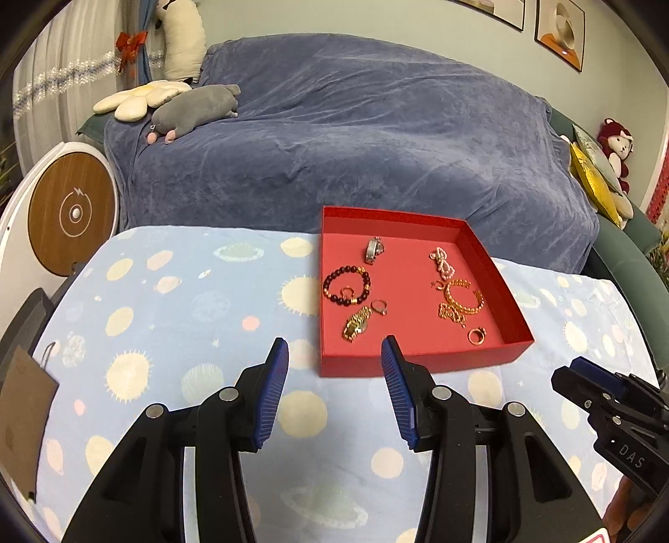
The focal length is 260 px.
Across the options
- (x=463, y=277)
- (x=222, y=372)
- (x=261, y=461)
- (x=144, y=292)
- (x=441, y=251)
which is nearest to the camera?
(x=261, y=461)

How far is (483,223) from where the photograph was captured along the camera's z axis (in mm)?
796

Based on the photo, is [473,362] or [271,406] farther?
[473,362]

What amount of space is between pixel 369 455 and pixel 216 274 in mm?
283

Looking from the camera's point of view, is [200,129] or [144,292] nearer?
[144,292]

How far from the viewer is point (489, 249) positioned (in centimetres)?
83.0

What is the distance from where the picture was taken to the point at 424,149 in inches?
31.79

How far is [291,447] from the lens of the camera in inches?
7.43

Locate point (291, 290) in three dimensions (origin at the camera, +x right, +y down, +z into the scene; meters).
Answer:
(-0.055, 0.012, 0.316)

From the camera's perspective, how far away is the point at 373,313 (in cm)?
30.3

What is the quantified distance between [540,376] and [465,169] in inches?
29.46

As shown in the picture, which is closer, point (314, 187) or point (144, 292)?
point (144, 292)

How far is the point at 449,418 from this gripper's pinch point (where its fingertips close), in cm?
7.7

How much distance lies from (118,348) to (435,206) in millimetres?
877

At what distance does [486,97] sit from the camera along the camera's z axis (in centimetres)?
93.4

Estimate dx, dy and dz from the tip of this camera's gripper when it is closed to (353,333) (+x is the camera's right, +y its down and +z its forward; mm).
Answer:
(18, 21, 142)

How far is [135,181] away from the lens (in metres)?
0.748

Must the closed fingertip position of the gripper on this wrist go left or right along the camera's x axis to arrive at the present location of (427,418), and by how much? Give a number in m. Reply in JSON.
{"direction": "right", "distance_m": 0.028}

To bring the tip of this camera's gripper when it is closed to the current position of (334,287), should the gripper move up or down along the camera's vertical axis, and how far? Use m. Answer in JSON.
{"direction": "up", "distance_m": 0.026}

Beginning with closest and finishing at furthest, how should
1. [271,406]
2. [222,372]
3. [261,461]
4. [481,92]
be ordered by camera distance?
[271,406] < [261,461] < [222,372] < [481,92]

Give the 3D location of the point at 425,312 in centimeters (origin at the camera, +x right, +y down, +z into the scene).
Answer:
(11.3, 4.0, 31.2)

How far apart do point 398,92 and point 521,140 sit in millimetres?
692

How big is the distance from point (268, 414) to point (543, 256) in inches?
45.57

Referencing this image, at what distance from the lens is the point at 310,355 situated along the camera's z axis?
25.7cm

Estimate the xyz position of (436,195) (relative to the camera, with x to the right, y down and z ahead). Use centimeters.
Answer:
(32.7, -27.8, 76.5)

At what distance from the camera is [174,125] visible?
732mm

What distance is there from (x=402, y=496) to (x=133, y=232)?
567 mm
